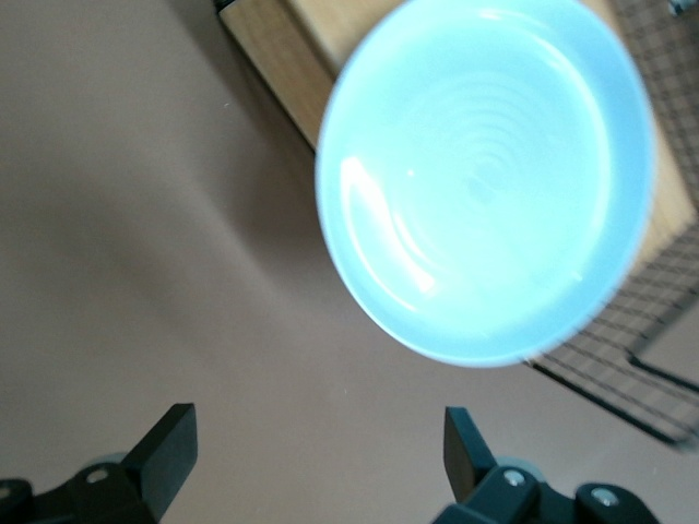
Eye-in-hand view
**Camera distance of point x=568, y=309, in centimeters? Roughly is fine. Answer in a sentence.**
Point x=568, y=309 appears at a camera distance of 22 cm.

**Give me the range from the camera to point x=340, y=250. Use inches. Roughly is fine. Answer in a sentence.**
Measured from the camera, point x=340, y=250 is 8 in away.

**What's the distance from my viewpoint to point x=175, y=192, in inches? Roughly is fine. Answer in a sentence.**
The camera sees point x=175, y=192 at a depth of 13 in.

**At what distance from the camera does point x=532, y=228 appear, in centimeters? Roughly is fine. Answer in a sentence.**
Point x=532, y=228 appears at a camera distance of 23 cm.

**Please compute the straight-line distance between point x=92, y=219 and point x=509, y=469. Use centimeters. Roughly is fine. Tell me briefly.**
Straight-line distance, point x=92, y=219 to point x=509, y=469: 33 cm.

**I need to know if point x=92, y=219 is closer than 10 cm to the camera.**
no

